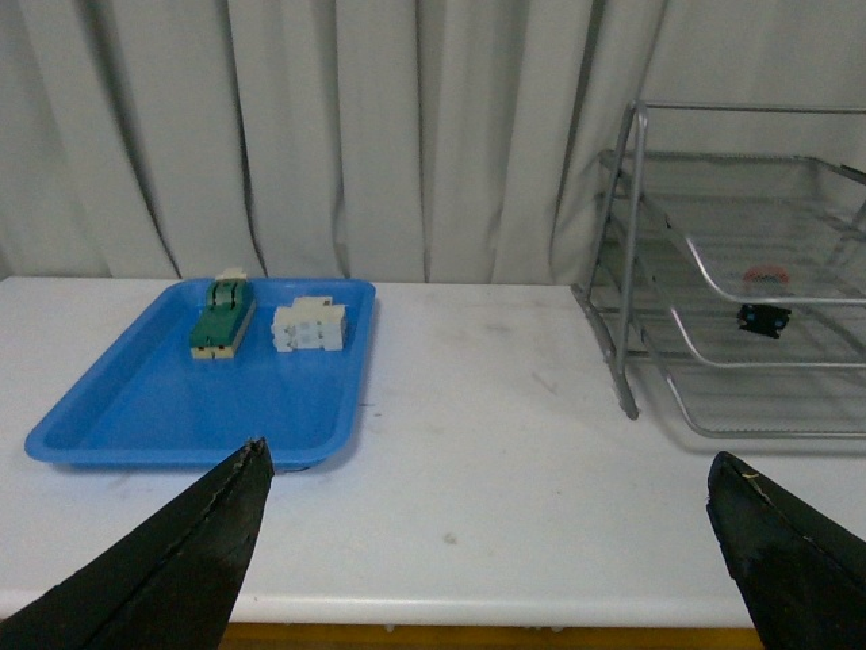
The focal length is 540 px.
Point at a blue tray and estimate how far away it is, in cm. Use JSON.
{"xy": [134, 408], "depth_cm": 52.8}
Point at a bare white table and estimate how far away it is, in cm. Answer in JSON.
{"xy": [487, 448], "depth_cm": 48.0}
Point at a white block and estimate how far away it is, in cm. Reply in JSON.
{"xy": [307, 327], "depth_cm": 59.6}
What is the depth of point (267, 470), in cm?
10.0
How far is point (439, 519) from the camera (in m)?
0.41
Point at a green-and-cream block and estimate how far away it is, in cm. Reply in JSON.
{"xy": [221, 314], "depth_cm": 61.7}
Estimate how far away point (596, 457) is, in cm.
47.4
